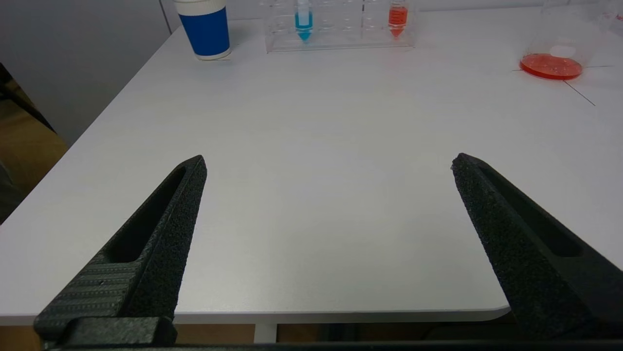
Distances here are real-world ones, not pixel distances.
- the spot at (80, 187)–the spot at (167, 53) distance: 311 mm
- farther one between the spot at (461, 58) and the spot at (167, 53): the spot at (167, 53)
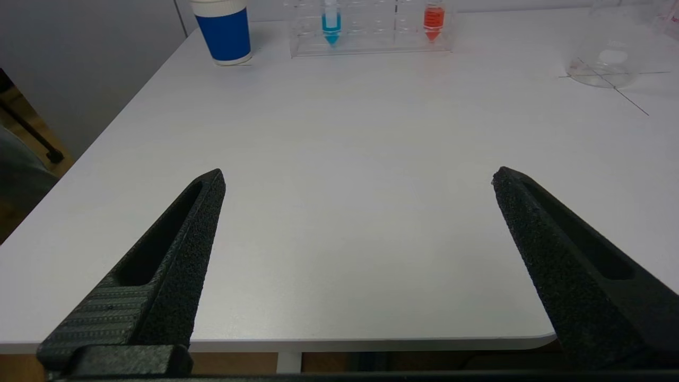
- the spot at (92, 37)–the spot at (131, 58) distance: 78 mm
- farther one between the spot at (447, 157) and the spot at (379, 342): the spot at (447, 157)
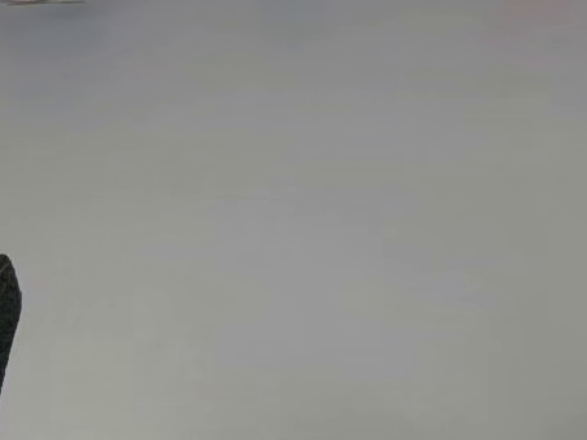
- the spot at (154, 439)–the spot at (441, 311) distance: 109 mm
- farther one between the spot at (441, 311) and the spot at (82, 52): the spot at (82, 52)
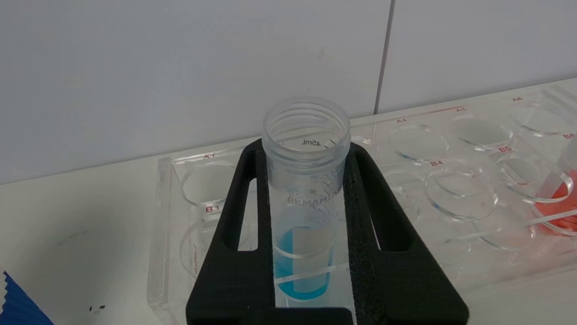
- the spot at (140, 229)–the spot at (1, 168) distance: 139 mm
- farther one between the spot at (120, 224) and the spot at (237, 112): the spot at (237, 112)
